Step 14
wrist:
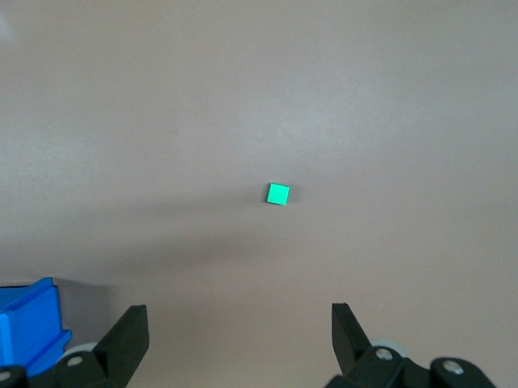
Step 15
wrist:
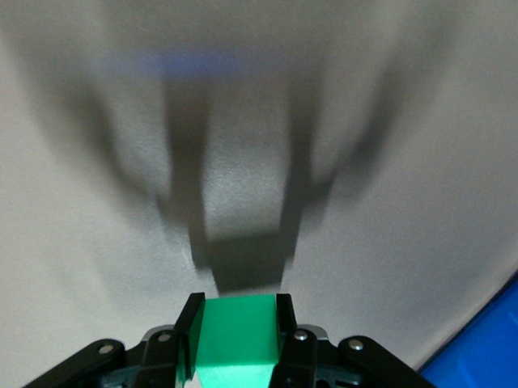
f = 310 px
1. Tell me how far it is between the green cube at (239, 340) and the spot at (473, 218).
13.8 centimetres
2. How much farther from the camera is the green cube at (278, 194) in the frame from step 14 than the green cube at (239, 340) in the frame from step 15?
46.7 centimetres
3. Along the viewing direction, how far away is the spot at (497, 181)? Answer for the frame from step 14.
62.5 centimetres
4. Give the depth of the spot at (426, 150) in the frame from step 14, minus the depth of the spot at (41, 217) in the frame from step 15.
47.9 centimetres
